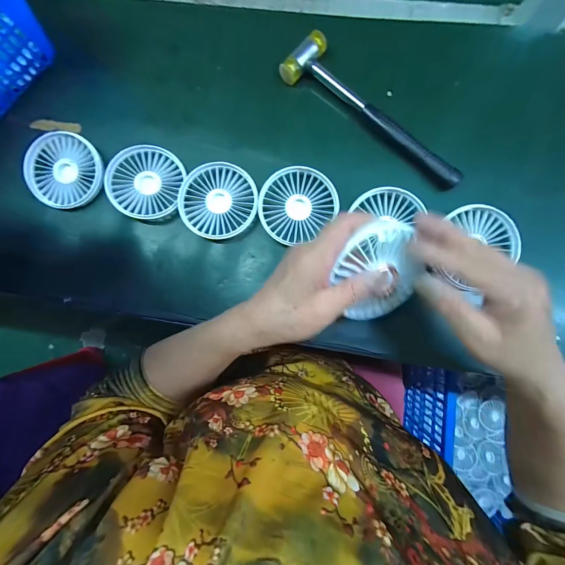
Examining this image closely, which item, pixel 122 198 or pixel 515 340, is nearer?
pixel 515 340

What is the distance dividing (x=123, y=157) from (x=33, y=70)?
6.98 inches

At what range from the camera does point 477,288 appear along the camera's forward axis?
0.190 meters

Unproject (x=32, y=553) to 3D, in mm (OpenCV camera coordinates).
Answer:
(-111, 120, 125)

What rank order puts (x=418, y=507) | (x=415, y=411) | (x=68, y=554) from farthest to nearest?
(x=415, y=411) → (x=418, y=507) → (x=68, y=554)

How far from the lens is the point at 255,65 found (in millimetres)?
356

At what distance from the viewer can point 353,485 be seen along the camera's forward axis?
18.7cm

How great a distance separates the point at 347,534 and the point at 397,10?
20.72 inches

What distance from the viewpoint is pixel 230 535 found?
141 millimetres

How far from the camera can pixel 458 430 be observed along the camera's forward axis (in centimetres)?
84.8

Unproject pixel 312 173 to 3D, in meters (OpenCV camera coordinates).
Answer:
(0.034, -0.124, 0.322)

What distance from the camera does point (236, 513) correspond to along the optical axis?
14.9 centimetres

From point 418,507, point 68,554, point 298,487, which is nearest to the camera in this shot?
point 68,554

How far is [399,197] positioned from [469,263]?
142 millimetres

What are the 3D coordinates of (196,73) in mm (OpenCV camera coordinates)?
(-110, -267, 361)

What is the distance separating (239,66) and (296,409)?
402 mm

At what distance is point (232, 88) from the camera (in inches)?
14.06

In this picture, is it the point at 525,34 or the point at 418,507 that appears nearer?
the point at 418,507

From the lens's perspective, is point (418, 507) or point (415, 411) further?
point (415, 411)

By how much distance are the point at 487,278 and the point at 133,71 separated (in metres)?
0.467

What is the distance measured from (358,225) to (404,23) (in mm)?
330

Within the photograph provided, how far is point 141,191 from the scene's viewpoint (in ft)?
1.095

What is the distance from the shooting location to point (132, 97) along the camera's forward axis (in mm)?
365
